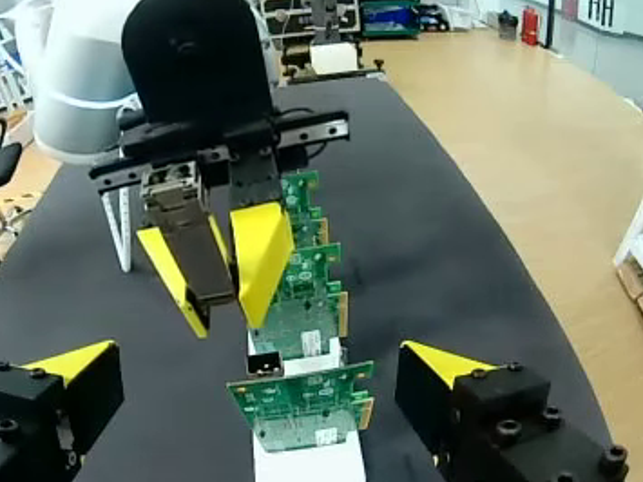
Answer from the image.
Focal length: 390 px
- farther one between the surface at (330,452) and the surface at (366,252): the surface at (366,252)
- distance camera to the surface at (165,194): 15 centimeters
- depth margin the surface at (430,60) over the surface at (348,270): 251 centimeters
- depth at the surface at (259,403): 17 centimeters
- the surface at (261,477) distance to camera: 24 centimeters
